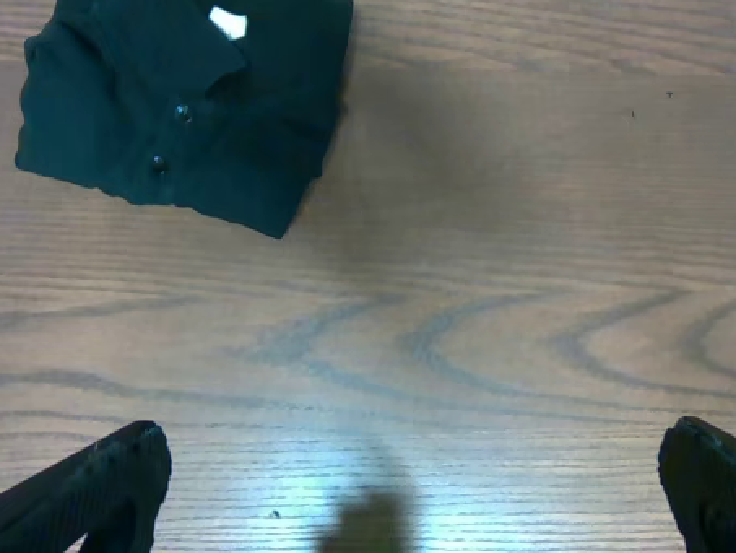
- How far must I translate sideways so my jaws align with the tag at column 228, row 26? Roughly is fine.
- 0.14m to the left
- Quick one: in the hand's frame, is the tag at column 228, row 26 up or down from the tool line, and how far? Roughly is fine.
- 0.06m up
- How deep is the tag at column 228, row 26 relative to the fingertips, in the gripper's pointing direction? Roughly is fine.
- 0.34m
